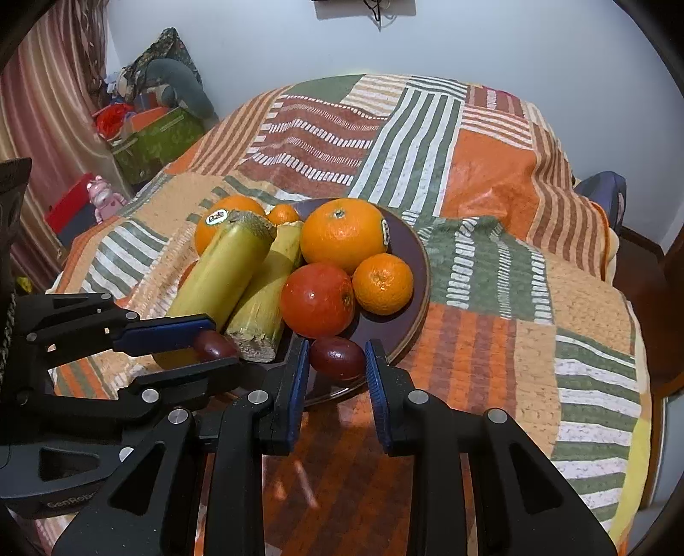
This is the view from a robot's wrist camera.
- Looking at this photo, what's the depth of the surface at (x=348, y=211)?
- 174 mm
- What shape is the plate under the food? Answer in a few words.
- Round and flat
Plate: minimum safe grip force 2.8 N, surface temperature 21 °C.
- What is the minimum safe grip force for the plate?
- The minimum safe grip force for the plate is 2.8 N.
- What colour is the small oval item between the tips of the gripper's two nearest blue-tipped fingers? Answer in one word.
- Maroon
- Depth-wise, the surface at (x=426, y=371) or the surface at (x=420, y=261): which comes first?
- The surface at (x=426, y=371)
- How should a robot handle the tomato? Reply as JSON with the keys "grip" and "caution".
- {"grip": "gentle, around the sides", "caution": "avoid squeezing hard, as the skin can split and the flesh can bruise"}
